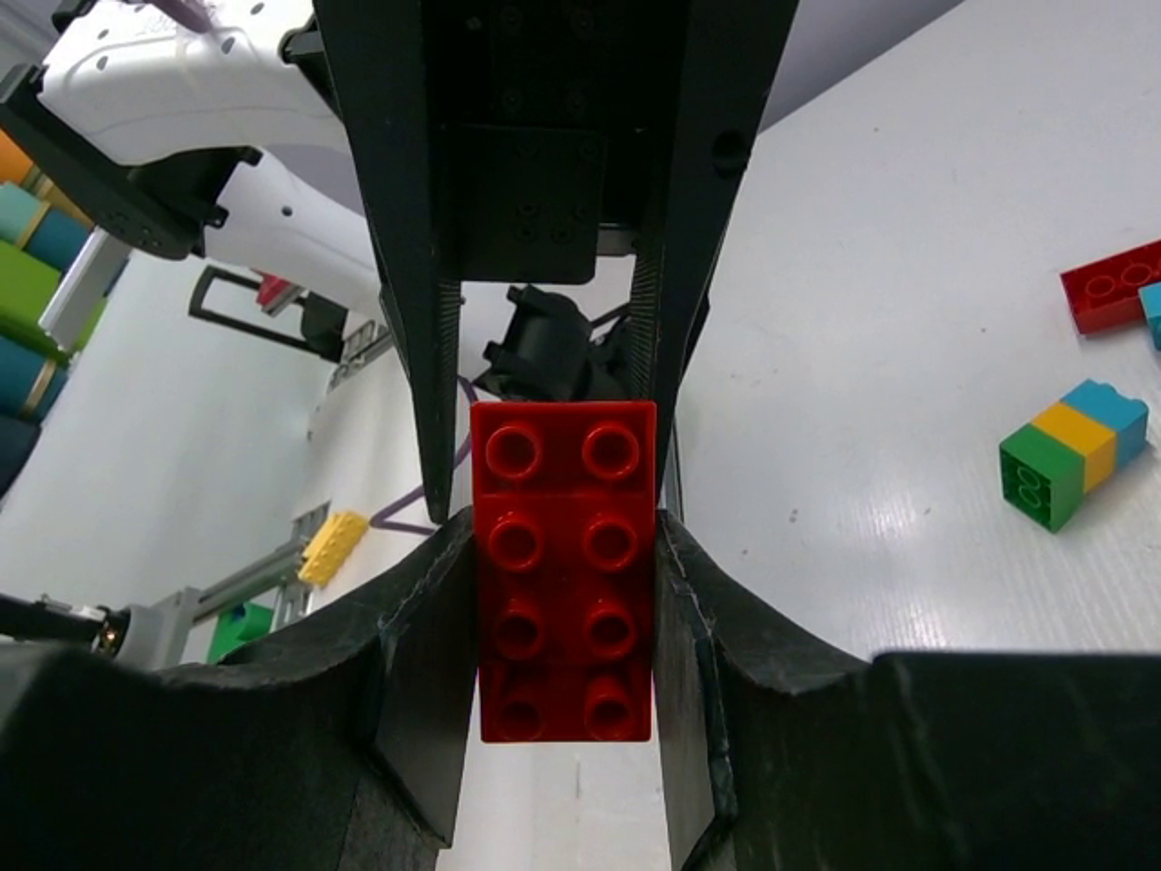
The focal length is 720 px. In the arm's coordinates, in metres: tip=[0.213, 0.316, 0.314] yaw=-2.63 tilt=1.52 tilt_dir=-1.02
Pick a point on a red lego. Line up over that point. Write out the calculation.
Red lego: pixel (563, 470)
Where the gripper would land: (974, 762)
Error right in the image ≈ 0.016 m (as if seen from straight overhead; perspective puts the point's pixel left of the landing spot)
Error up in the image ≈ -0.006 m (as if seen from straight overhead; perspective puts the point's pixel above the landing spot)
Image right, in the arm's axes = (cos(yaw), sin(yaw)) = (cos(-2.63), sin(-2.63)) = (-0.872, -0.490)
Image up, in the arm's axes = (-sin(yaw), cos(yaw)) = (0.490, -0.872)
Move = error right × image right + error up × image up = 0.016 × (-0.872, -0.490) + (-0.006) × (0.490, -0.872) = (-0.017, -0.003) m
Target = tip + move = (0.213, 0.316) + (-0.017, -0.003) = (0.196, 0.313) m
Length of the move = √((-0.017)² + (-0.003)²) = 0.017 m
Already lined up (within 0.02 m)? 0.017 < 0.02, so yes
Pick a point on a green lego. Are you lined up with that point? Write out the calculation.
Green lego: pixel (1042, 472)
Where the gripper would land: (974, 762)
Error right in the image ≈ 0.075 m
Error up in the image ≈ 0.108 m
Image right, in the arm's axes = (cos(yaw), sin(yaw)) = (cos(-2.63), sin(-2.63)) = (-0.872, -0.490)
Image up, in the arm's axes = (-sin(yaw), cos(yaw)) = (0.490, -0.872)
Move = error right × image right + error up × image up = 0.075 × (-0.872, -0.490) + 0.108 × (0.490, -0.872) = (-0.012, -0.131) m
Target = tip + move = (0.213, 0.316) + (-0.012, -0.131) = (0.201, 0.185) m
Length of the move = √((-0.012)² + (-0.131)²) = 0.132 m
Lined up (within 0.02 m)? 0.132 ≥ 0.02, so no
